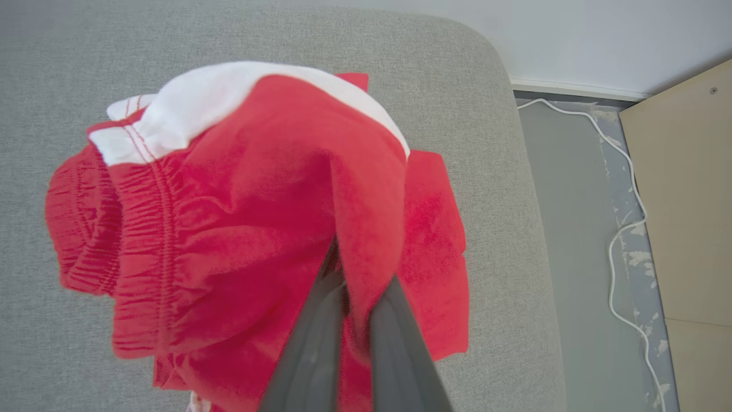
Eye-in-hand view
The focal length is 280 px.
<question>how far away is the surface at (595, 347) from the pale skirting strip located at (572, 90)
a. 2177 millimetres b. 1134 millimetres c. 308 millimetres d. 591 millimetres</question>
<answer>d</answer>
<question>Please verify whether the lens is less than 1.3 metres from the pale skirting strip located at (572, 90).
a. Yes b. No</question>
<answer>a</answer>
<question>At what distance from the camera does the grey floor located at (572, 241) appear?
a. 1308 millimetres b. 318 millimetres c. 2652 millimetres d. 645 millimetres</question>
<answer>d</answer>
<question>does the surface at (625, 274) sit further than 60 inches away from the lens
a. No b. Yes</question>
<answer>a</answer>
